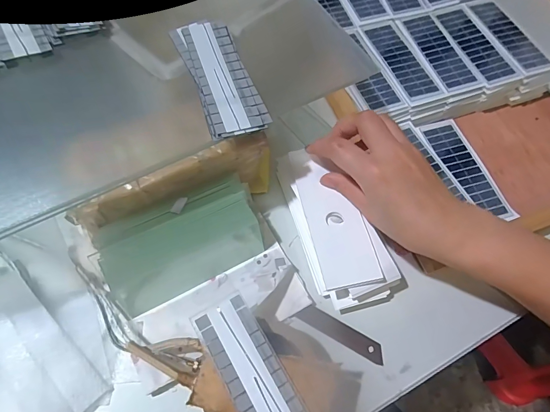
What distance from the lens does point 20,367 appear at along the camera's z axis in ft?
0.891

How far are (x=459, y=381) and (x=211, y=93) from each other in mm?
1123

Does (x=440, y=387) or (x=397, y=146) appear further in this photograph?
(x=440, y=387)

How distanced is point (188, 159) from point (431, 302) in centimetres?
26.9

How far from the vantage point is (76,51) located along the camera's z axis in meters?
0.313

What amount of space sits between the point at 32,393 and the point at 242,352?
0.164m

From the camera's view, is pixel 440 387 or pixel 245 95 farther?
pixel 440 387

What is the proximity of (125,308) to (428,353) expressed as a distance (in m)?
0.278

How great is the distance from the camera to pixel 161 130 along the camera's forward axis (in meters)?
0.309

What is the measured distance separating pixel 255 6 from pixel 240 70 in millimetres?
102

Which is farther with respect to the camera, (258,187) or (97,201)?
(258,187)

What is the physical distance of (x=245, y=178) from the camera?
367mm

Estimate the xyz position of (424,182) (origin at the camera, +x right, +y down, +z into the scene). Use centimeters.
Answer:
(12.2, -1.9, 28.7)

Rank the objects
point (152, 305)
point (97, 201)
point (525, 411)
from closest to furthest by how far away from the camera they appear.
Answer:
point (97, 201)
point (152, 305)
point (525, 411)

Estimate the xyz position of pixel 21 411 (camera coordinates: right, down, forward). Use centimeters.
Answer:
(-18.8, 15.3, 26.2)

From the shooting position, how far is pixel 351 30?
0.466m

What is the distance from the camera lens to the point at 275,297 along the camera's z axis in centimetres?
33.4

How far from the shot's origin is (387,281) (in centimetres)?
32.0

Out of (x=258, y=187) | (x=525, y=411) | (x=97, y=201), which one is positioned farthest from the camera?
(x=525, y=411)

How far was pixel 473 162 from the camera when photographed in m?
0.413

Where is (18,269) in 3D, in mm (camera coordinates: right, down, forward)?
(-229, 57, 315)

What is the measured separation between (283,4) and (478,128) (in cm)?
28.5

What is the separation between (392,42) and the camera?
45.5 centimetres
